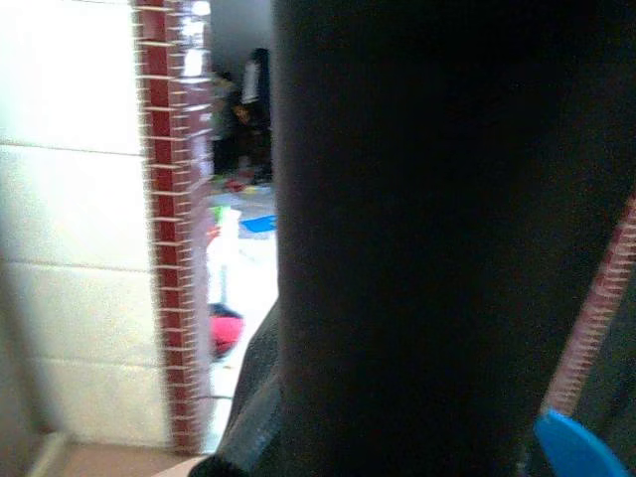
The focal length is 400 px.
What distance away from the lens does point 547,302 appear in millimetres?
66

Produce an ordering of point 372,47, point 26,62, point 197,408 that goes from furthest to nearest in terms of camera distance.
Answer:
point 197,408 → point 26,62 → point 372,47

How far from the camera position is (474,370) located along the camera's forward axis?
0.067 m

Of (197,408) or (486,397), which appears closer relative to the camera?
(486,397)

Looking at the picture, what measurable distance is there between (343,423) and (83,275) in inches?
33.41

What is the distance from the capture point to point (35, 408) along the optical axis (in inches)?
33.28

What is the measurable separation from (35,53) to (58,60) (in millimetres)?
34

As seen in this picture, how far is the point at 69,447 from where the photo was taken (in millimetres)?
929

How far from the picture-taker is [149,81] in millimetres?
630

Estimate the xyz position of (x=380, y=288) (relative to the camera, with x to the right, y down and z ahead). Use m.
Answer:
(0.010, 0.009, 0.065)

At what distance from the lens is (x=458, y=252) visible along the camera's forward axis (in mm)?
63

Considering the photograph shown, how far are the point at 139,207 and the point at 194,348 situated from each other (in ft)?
1.036

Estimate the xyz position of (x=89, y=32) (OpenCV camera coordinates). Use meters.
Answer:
(-0.344, -0.303, 0.611)

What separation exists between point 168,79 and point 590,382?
102.4 centimetres

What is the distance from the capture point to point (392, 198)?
62 millimetres

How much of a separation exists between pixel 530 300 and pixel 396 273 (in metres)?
0.022

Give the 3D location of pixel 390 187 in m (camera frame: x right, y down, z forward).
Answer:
(0.011, -0.007, 0.062)

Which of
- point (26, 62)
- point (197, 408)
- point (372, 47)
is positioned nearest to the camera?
point (372, 47)

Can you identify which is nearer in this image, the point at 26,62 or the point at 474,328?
the point at 474,328

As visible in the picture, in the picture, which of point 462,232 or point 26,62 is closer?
point 462,232

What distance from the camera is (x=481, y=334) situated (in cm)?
6.5

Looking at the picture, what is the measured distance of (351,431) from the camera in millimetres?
72
